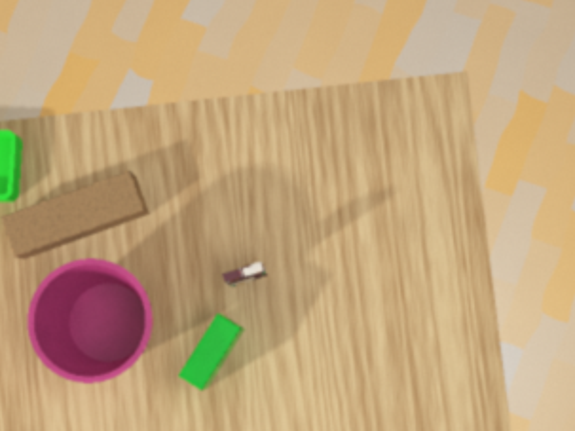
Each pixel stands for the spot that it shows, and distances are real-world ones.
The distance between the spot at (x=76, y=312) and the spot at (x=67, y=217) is 8 cm.
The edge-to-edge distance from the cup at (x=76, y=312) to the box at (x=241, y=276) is 6 cm.
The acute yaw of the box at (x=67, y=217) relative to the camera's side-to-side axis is 20°.
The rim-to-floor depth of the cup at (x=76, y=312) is 6 cm.
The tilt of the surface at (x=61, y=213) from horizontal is 0°.
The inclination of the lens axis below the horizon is 82°.
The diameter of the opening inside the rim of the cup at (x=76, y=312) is 8 cm.
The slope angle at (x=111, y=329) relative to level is 0°.
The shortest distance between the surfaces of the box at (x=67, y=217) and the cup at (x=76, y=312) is 3 cm.
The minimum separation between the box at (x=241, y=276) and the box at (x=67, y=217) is 8 cm.
